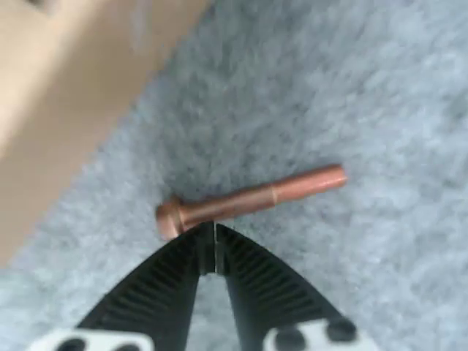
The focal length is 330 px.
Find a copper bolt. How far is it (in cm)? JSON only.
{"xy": [253, 199], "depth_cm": 13.4}
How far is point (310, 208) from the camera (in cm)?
14.0
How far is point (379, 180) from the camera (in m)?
0.138
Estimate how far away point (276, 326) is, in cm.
8.2
